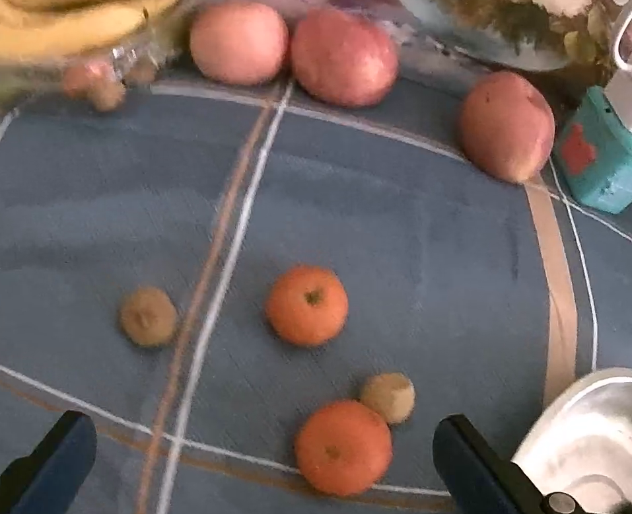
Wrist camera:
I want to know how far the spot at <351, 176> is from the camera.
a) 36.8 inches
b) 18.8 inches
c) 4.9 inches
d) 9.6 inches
d
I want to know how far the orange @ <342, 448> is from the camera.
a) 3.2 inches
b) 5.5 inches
b
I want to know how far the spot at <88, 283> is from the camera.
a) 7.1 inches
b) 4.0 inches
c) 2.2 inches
a
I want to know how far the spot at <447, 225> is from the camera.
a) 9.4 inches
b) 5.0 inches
a
